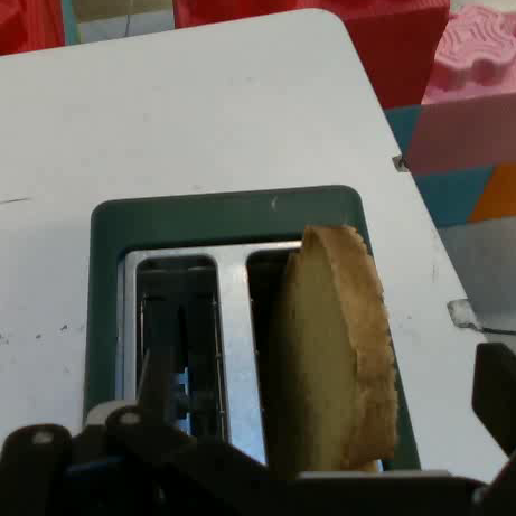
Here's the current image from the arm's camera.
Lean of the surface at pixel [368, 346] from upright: 84°
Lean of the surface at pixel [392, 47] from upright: 0°
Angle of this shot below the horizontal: 57°
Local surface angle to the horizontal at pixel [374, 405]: 30°
